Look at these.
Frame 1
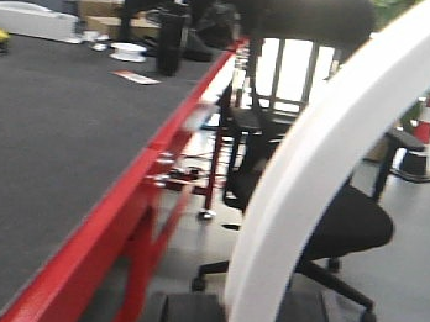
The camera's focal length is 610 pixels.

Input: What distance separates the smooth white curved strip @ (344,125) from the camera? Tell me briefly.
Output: 8.8 cm or so.
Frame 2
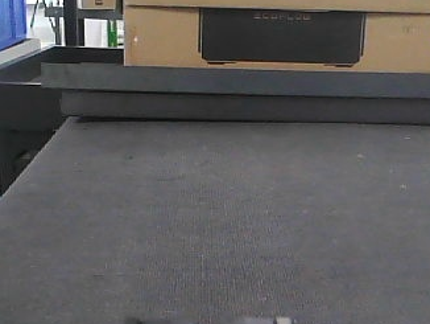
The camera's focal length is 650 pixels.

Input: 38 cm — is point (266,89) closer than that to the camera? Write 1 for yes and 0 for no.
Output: 0
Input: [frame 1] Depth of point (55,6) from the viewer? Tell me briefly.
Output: About 220.4 cm from the camera.
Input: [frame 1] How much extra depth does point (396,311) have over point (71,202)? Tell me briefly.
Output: 111.4 cm farther.
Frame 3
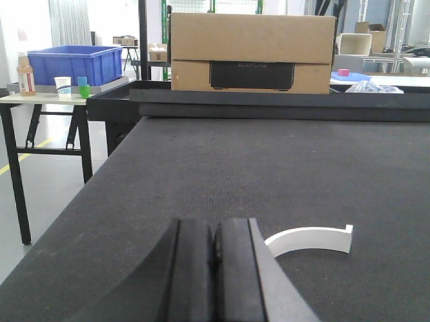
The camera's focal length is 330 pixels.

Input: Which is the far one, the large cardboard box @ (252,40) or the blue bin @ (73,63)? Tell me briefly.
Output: The blue bin lies farther out.
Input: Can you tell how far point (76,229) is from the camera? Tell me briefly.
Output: The depth is 41.1 cm.
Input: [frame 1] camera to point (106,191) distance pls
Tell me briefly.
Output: It's 97.4 cm away.
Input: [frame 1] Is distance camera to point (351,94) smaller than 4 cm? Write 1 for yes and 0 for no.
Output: 0
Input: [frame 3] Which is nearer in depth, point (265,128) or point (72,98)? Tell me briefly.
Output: Should be point (265,128).
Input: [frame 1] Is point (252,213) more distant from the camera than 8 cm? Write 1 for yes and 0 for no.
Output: 1
